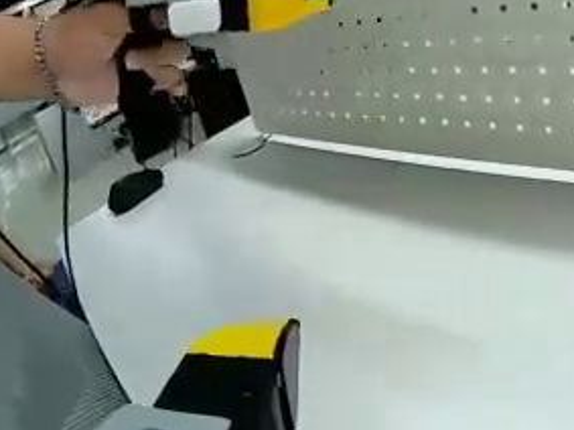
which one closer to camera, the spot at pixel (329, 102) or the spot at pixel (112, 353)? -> The spot at pixel (112, 353)
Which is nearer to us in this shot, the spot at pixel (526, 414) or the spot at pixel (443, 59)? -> The spot at pixel (526, 414)
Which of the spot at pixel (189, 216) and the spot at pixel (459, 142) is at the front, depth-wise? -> The spot at pixel (459, 142)
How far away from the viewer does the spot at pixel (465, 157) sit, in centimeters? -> 37.8cm
